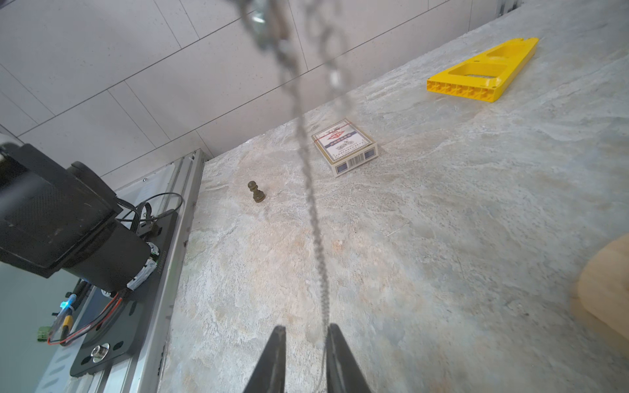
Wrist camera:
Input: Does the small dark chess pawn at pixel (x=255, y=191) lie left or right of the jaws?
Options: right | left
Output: left
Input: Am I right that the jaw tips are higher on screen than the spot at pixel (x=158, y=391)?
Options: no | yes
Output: yes
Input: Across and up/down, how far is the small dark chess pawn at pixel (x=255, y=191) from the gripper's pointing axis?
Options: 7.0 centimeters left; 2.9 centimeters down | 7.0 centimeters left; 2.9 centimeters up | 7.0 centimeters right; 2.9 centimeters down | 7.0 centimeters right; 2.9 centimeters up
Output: 7.0 centimeters left; 2.9 centimeters down
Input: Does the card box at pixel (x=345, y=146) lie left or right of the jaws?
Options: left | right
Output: right
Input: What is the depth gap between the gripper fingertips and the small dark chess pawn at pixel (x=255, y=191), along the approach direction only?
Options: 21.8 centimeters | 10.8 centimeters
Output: 21.8 centimeters
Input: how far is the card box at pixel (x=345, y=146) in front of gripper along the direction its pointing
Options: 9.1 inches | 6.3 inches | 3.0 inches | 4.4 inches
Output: 9.1 inches
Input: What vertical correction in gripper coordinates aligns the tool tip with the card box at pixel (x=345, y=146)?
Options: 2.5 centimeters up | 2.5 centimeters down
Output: 2.5 centimeters up
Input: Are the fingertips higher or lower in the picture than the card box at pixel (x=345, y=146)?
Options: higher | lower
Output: lower
